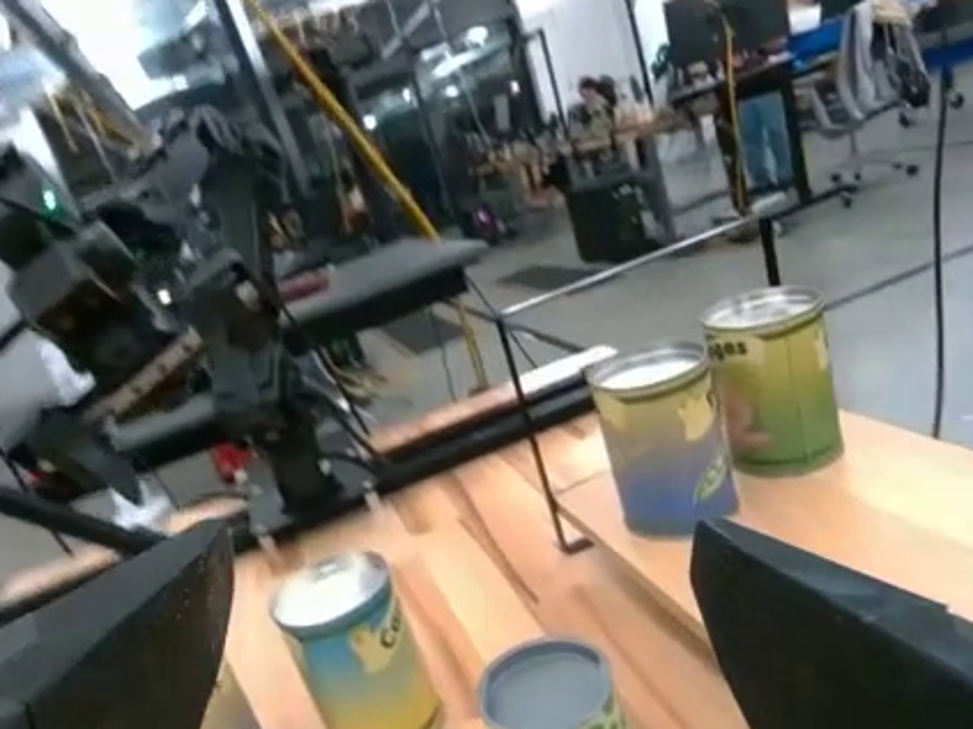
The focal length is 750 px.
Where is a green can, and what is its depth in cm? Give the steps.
Position in the image: (764, 323)
Edge pixels: (758, 289), (786, 471)
Apparent size = √((786 - 758)² + (471 - 289)²) = 184 px
Real size ≈ 11.3 cm
Depth = focal length · real size / apparent size = 750 · 11.3 / 184 = 46.1 cm
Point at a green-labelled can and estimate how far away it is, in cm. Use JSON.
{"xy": [550, 709], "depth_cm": 33.2}
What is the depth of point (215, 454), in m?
1.01
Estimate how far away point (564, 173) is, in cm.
448.8
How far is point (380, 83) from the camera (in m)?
4.47
